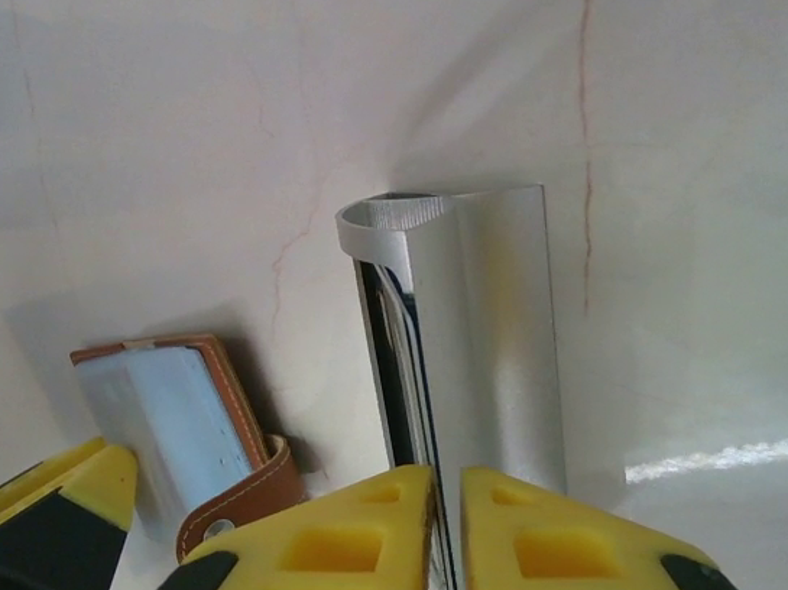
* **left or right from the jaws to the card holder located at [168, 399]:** left
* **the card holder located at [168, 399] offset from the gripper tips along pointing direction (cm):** 11.9
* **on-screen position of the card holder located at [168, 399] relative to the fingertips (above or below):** above
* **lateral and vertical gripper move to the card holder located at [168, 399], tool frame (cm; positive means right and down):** -11.5, 7.5
